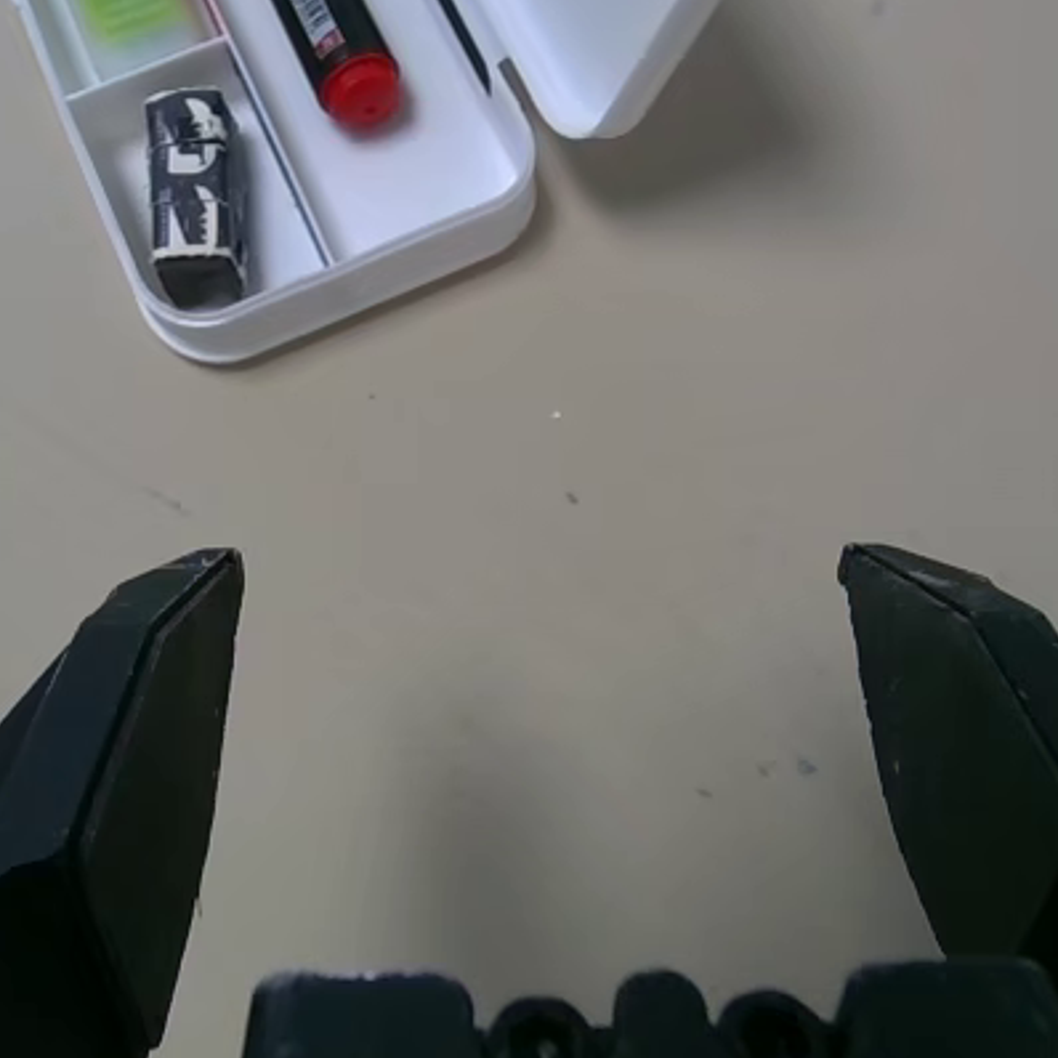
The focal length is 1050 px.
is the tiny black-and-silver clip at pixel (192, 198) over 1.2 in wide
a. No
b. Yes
a. No
